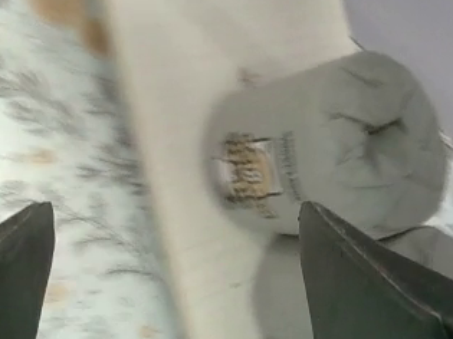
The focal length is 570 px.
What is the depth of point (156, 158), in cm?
37.3
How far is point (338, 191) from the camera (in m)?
0.289
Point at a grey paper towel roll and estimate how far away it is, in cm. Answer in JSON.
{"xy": [341, 135], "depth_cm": 28.9}
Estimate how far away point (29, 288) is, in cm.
12.7
